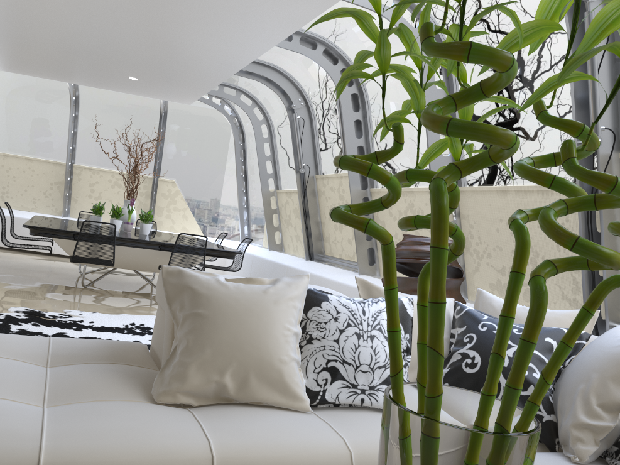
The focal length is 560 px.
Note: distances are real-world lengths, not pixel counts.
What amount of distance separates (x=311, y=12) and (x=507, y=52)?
4221 millimetres

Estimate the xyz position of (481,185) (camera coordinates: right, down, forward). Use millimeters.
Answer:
(1484, -405, 4827)

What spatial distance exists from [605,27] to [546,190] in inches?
147

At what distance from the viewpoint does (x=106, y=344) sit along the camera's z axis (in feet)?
8.39

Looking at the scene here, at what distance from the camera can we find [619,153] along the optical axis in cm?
356

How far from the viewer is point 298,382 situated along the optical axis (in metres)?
2.04

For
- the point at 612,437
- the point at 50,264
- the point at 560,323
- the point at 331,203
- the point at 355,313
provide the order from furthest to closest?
the point at 50,264 → the point at 331,203 → the point at 560,323 → the point at 355,313 → the point at 612,437

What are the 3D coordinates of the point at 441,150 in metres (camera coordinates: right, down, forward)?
(0.22, -0.14, 0.94)

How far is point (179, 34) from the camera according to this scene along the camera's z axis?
5.57 metres

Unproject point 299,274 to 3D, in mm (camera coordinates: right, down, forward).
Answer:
(-42, 178, 2335)

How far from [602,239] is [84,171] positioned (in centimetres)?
915

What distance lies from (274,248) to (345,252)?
7.58ft

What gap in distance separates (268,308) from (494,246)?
3.12 meters

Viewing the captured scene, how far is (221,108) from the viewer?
985 cm

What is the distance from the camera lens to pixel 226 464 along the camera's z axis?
162 centimetres

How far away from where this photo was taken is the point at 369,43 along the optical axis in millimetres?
5686

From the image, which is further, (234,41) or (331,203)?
(331,203)

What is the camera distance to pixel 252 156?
10.3 meters

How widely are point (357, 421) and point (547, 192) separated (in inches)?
110

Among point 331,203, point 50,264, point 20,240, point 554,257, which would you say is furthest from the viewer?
point 20,240

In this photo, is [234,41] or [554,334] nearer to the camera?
[554,334]

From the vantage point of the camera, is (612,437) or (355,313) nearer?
(612,437)

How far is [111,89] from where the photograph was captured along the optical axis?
28.9 ft
